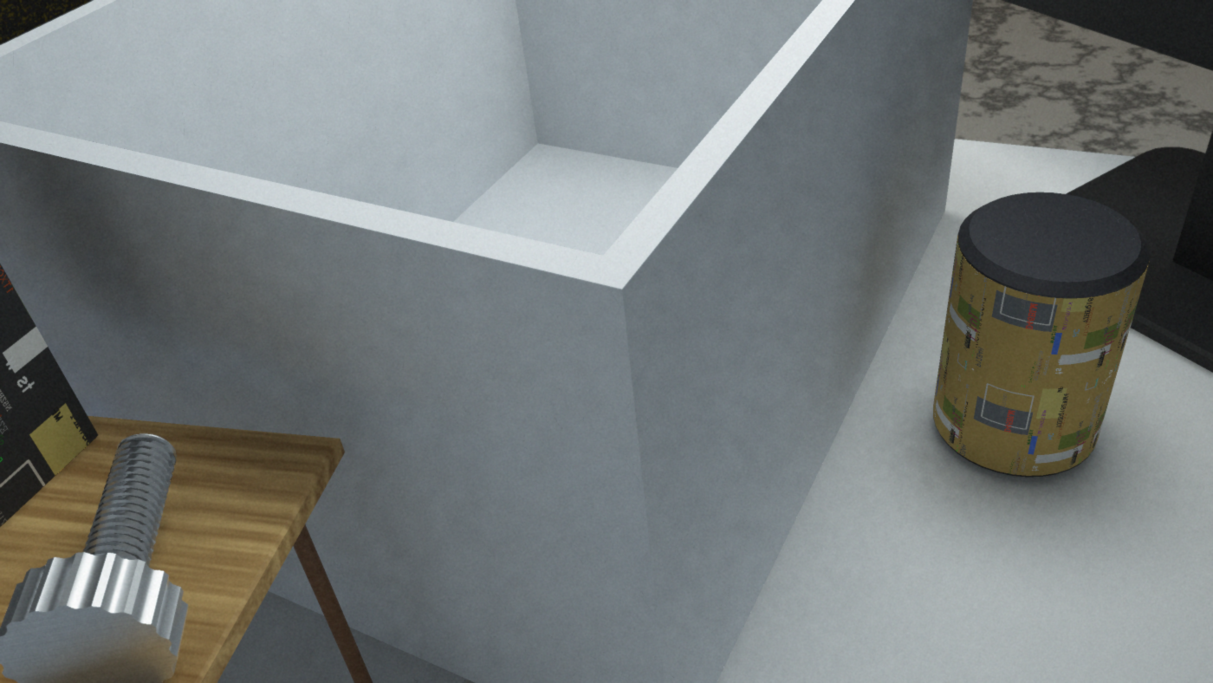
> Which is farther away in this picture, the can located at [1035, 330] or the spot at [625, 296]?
the can located at [1035, 330]
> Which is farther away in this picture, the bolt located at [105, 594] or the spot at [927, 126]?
the spot at [927, 126]
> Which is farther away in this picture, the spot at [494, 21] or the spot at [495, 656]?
the spot at [494, 21]
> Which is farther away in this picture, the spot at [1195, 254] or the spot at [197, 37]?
the spot at [1195, 254]
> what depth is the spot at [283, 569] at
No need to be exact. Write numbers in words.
forty-four centimetres
